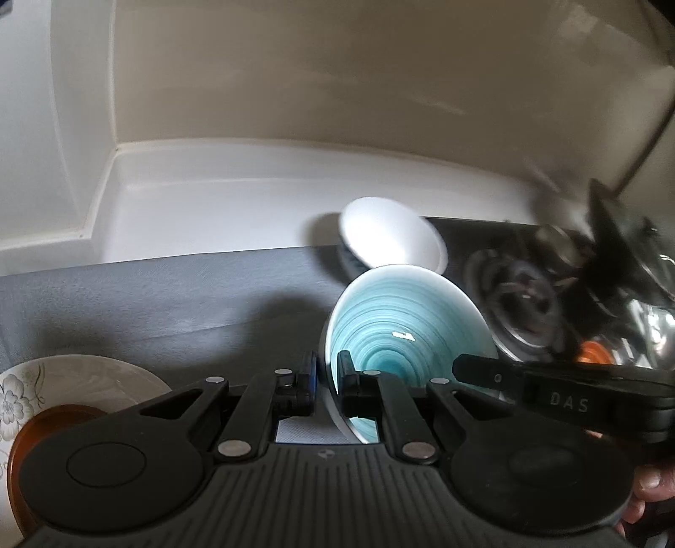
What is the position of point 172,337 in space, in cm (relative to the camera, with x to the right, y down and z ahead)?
(-13.5, 4.6, 24.1)

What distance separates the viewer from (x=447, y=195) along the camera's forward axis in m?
0.534

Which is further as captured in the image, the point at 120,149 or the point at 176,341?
the point at 120,149

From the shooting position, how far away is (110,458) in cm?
4.7

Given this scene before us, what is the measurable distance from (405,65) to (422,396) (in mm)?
408

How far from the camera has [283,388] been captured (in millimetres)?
101

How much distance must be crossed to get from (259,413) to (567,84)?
0.719 m

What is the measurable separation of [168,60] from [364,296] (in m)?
0.321

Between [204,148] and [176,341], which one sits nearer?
[176,341]

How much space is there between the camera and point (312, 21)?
259 mm

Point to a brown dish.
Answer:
[38, 426]

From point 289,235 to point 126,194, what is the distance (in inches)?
8.61

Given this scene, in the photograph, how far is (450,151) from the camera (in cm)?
48.9

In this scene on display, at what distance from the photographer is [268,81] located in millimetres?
309

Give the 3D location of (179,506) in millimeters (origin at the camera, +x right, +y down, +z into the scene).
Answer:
(-26, 39, 40)

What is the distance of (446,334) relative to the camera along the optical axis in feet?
0.664

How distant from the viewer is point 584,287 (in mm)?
544

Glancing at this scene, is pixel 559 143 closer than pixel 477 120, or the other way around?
pixel 477 120
